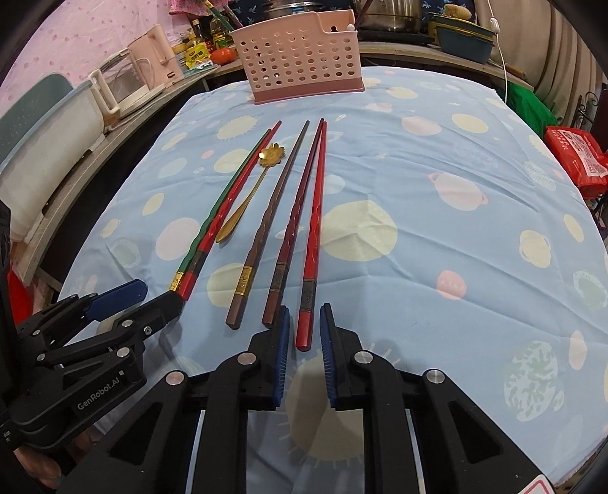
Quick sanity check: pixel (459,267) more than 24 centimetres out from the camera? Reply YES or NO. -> NO
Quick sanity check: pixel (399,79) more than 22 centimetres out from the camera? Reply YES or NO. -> YES
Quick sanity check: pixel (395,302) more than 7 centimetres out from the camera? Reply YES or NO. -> YES
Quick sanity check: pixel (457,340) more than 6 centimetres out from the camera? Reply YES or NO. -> YES
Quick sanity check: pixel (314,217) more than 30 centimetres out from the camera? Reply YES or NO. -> NO
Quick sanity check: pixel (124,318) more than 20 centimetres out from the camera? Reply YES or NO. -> NO
